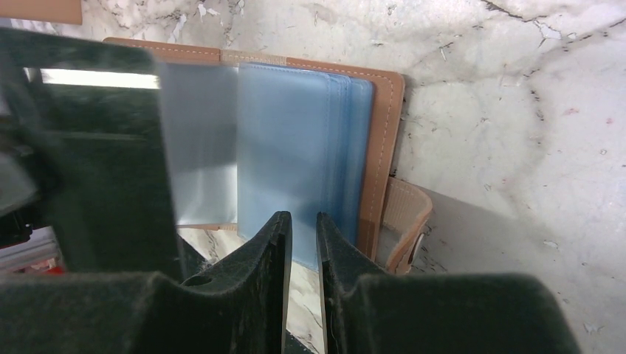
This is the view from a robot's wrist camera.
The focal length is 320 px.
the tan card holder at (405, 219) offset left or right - Right: 4.1 centimetres
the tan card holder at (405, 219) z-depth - 12.7 centimetres
